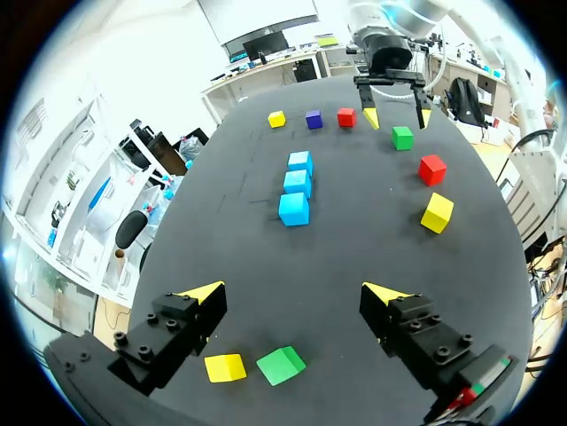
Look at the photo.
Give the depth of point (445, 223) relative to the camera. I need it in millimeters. 154 mm.
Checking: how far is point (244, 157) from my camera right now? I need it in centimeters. 37.9 cm.
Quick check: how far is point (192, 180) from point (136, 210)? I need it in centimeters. 84.0 cm.
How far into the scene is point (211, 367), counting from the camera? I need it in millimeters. 133 mm.
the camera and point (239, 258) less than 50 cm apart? Yes.
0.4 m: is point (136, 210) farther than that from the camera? Yes.
